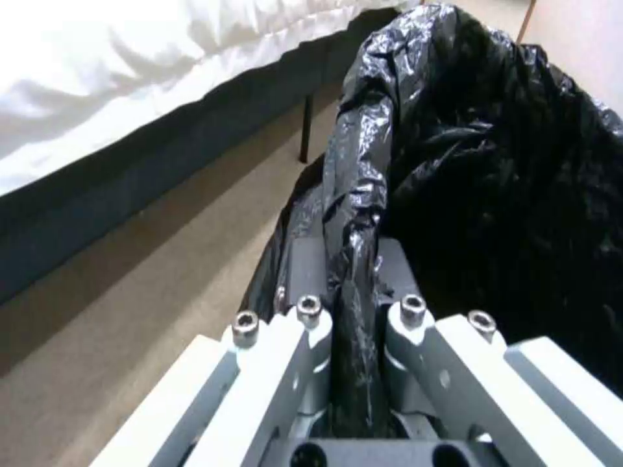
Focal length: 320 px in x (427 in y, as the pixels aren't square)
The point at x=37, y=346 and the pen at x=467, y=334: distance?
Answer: I'd need a view that shows the pen, and this one doesn't.
